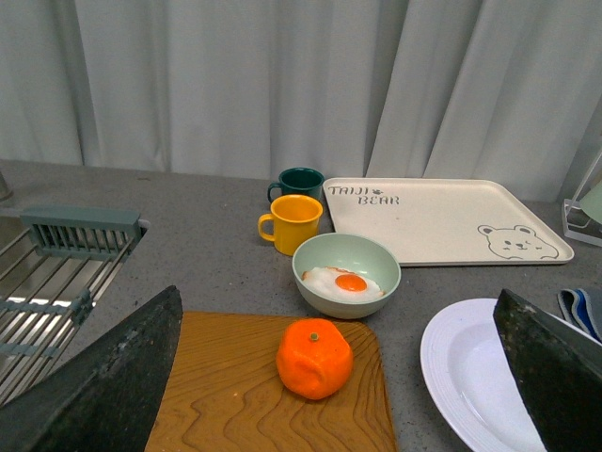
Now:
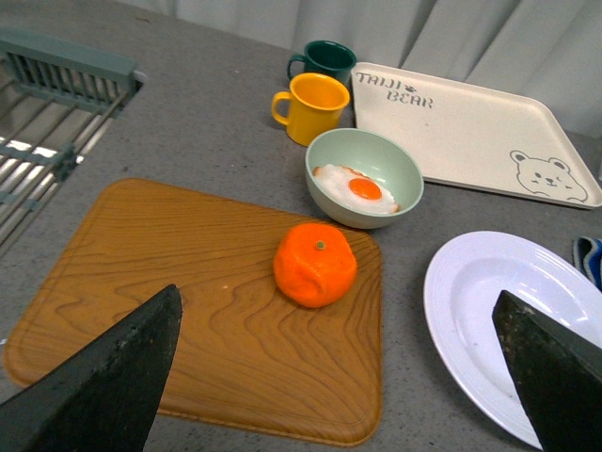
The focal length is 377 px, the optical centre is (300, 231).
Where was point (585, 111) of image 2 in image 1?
[534, 182]
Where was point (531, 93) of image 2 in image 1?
[483, 176]
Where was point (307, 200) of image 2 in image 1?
[301, 302]
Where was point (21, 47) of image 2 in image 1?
[44, 218]
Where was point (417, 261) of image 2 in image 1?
[413, 340]
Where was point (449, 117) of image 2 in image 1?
[416, 208]
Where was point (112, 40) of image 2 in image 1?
[118, 199]
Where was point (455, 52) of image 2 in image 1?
[408, 156]
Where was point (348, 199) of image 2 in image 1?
[337, 294]
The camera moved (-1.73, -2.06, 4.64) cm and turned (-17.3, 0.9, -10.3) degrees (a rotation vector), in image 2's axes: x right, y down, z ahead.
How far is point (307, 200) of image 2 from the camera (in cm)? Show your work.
In image 1: (301, 302)
Lens distortion: small
Without the rotation = (301, 302) rotated by (17.3, -0.9, 10.3) degrees = (293, 186)
Shift in x = 293 − 307 = -14 px
Pixels from centre = 293 − 300 = -7 px
Depth = (focal length × move right − pixels from centre × move ahead) ÷ shift = (377 × (-1.73) − (-7) × 4.64) ÷ (-14) = (-652.21 − (-32.48)) ÷ (-14) = -619.73 ÷ (-14) = 44.3 cm
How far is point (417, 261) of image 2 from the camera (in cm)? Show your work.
In image 1: (413, 340)
Lens distortion: small
Without the rotation = (413, 340) rotated by (17.3, -0.9, 10.3) degrees = (391, 240)
Shift in x = 391 − 417 = -26 px
Pixels from centre = 391 − 300 = 91 px
Depth = (focal length × move right − pixels from centre × move ahead) ÷ shift = (377 × (-1.73) − 91 × 4.64) ÷ (-26) = (-652.21 − 422.24) ÷ (-26) = -1074.45 ÷ (-26) = 41.3 cm
